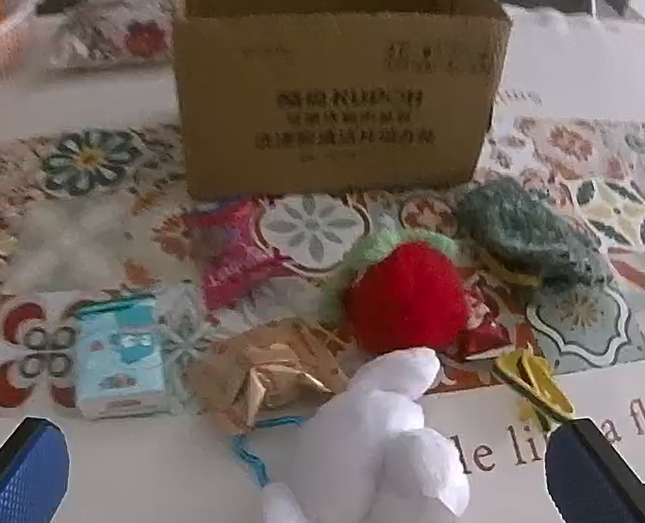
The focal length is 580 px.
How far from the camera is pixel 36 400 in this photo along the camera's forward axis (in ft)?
1.063

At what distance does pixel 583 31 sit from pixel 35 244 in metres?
0.773

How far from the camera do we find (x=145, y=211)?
17.34 inches

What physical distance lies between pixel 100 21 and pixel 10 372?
402 millimetres

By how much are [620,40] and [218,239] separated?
0.712m

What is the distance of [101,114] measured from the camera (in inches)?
20.81

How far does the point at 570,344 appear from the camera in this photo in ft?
1.242

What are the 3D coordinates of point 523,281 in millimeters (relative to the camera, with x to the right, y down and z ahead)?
(139, 14, 384)

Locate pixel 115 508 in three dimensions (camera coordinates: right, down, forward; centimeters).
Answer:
(-11.4, 13.7, 28.5)

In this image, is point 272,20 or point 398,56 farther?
point 398,56

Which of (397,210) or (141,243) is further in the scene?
(397,210)

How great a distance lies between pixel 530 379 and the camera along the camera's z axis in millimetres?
329

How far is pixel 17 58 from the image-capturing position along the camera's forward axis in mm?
588

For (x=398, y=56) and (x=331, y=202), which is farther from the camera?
(x=331, y=202)

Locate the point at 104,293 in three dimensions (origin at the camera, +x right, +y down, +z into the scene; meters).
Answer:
(-0.152, 0.023, 0.385)

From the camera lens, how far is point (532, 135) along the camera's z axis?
546mm

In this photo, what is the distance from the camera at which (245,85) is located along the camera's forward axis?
37.5 cm

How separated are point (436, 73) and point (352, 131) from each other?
7.5 centimetres

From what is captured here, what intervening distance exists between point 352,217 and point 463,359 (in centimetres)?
14.5

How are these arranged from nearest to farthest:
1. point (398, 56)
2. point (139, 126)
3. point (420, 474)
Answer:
point (420, 474), point (398, 56), point (139, 126)

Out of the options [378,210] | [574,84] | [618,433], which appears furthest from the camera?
[574,84]

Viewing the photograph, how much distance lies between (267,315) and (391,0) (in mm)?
308

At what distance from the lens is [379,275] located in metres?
0.333
